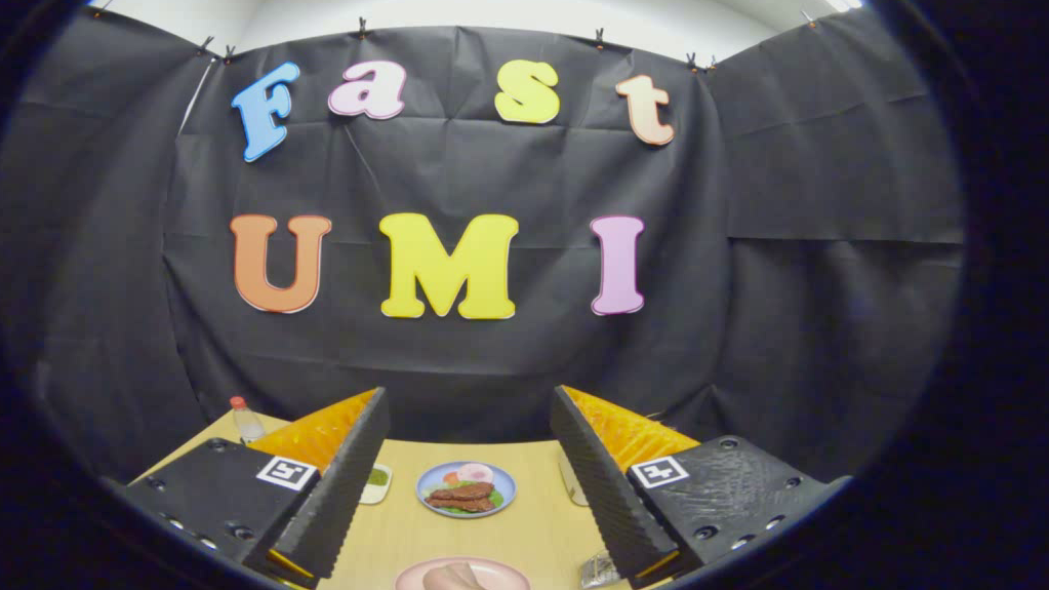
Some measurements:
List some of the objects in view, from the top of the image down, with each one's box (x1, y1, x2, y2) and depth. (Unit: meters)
- blue letter F: [232, 62, 300, 163]; 0.767 m
- yellow letter M: [379, 213, 519, 319]; 0.831 m
- orange letter U: [230, 214, 331, 313]; 0.761 m
- clear plastic bottle: [230, 396, 266, 445]; 0.422 m
- blue plate: [416, 460, 517, 518]; 0.510 m

